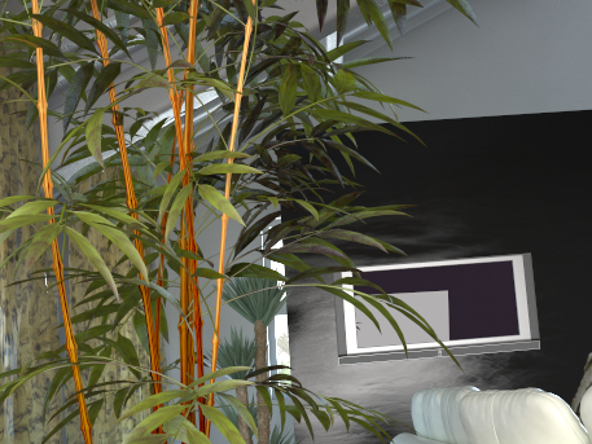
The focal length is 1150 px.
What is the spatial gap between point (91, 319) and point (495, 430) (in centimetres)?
108

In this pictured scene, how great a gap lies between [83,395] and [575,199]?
6162 millimetres

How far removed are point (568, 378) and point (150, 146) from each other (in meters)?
5.69

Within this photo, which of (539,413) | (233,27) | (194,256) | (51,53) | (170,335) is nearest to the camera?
(194,256)

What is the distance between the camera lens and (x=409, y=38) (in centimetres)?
966

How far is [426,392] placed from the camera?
13.0 feet

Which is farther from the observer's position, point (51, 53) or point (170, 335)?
point (170, 335)

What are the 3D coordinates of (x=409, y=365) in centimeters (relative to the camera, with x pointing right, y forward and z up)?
(75, 759, -95)

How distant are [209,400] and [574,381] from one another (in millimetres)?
5979

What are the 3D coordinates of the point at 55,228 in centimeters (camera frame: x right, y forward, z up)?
(-36, 176, -1)

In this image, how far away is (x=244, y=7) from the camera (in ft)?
6.90

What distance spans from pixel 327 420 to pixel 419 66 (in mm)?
7486

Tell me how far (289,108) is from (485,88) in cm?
797

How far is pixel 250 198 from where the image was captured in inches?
83.3

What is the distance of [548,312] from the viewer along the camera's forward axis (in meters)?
7.61

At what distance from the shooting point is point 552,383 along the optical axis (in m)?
7.54

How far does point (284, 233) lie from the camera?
6.86 feet

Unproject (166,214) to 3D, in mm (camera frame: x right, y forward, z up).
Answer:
(-247, 2252, 16)

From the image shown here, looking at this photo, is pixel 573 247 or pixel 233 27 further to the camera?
pixel 573 247

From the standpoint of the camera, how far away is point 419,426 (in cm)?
418

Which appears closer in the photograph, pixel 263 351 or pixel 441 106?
pixel 263 351

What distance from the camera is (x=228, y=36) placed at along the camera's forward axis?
7.20 feet

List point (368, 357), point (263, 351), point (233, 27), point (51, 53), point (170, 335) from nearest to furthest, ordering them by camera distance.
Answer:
point (51, 53) → point (233, 27) → point (263, 351) → point (368, 357) → point (170, 335)
